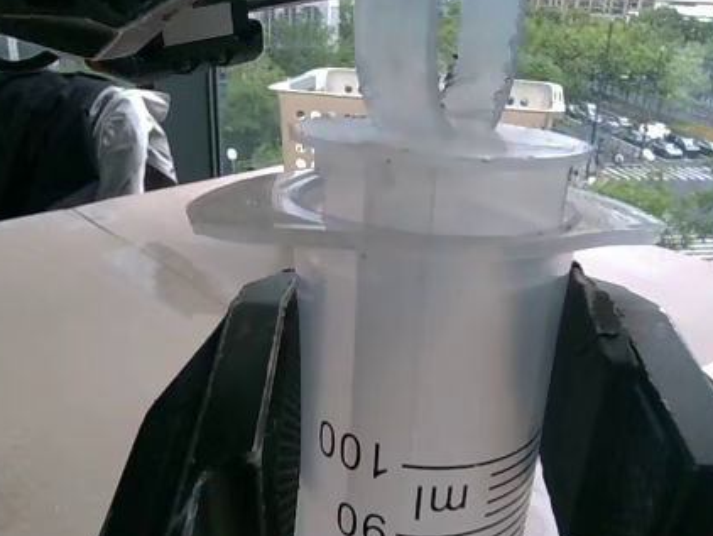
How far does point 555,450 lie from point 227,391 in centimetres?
4.4

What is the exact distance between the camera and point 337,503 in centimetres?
9.0

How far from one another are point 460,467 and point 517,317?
0.021m

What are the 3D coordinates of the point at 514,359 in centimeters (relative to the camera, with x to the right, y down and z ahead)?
(1.9, 1.1, 8.2)

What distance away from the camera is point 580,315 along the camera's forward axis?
82 mm

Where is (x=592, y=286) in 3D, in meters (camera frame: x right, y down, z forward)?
(0.029, 0.002, 0.084)

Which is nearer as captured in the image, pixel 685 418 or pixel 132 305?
pixel 685 418

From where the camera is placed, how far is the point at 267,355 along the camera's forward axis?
76 mm

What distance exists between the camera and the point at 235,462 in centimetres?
6.1

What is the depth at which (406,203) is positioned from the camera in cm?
7.7

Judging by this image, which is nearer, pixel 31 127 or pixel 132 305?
pixel 132 305

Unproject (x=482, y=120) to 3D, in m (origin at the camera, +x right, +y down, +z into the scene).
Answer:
(0.015, -0.018, 0.081)

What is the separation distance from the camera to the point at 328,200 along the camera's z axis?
0.274 feet

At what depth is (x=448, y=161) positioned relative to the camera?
0.240 feet

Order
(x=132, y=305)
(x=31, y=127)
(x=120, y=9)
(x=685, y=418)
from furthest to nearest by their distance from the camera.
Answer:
1. (x=31, y=127)
2. (x=132, y=305)
3. (x=120, y=9)
4. (x=685, y=418)

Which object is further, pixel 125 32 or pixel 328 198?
pixel 125 32

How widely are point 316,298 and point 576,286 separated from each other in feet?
0.108

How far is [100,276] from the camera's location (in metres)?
0.501

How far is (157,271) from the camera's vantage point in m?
0.510

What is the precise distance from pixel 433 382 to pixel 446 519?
0.020 meters

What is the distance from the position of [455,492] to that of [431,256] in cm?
3.2

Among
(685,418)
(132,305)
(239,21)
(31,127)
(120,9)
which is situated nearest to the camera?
(685,418)
